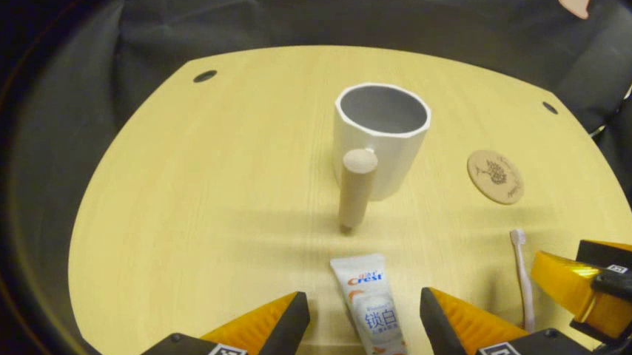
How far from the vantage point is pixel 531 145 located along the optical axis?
292 millimetres

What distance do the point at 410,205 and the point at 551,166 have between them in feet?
1.01

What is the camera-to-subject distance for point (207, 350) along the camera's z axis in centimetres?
6.3

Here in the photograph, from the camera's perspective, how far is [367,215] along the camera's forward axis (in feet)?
0.77

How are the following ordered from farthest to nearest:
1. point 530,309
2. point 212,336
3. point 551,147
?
point 551,147
point 530,309
point 212,336

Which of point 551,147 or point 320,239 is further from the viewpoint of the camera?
point 551,147

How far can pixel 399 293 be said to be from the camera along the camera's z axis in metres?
0.18

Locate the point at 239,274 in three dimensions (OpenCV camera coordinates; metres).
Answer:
(-0.078, 0.101, 0.203)

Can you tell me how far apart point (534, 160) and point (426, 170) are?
0.22 meters

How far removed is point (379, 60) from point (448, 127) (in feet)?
0.96

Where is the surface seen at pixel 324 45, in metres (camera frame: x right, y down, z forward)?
(0.001, -0.417, 0.567)

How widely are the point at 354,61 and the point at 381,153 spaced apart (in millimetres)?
409

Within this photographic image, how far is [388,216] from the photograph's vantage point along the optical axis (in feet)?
0.76

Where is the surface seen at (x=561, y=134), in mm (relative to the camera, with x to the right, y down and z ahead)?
(551, -138, 317)

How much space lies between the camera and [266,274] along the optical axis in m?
0.20

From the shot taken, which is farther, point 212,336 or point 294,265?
point 294,265

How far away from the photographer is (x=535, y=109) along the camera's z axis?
38.0 cm

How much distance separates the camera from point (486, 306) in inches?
6.01

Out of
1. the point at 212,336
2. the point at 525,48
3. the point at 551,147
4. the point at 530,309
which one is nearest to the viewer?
the point at 212,336

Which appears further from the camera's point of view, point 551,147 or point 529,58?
point 529,58

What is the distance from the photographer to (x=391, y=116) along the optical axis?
0.23 meters

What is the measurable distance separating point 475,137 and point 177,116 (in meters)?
0.53

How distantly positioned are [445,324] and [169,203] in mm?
315
